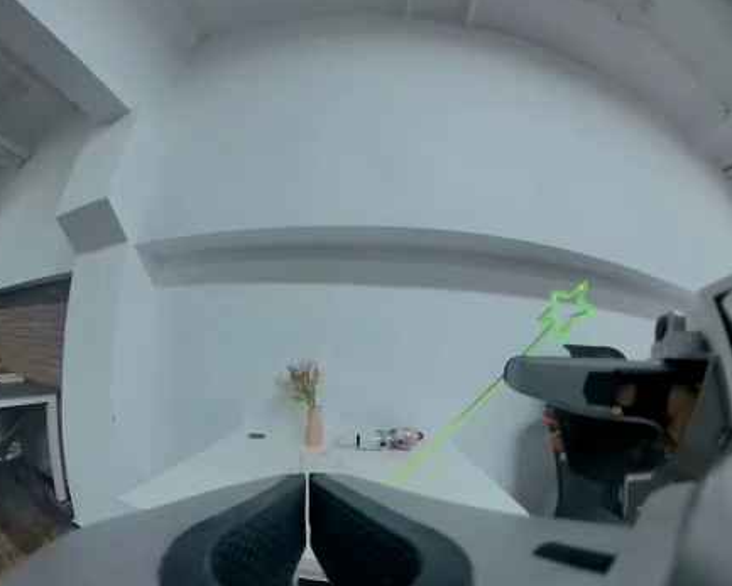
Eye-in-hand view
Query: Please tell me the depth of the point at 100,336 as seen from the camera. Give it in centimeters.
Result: 65.6 cm
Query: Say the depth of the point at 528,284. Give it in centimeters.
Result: 101.6 cm
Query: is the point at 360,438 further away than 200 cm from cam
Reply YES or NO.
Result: NO
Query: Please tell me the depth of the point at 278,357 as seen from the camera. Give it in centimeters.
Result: 87.0 cm
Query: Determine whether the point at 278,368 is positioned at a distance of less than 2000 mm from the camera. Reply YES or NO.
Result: YES
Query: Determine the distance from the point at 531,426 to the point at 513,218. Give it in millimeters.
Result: 772 mm
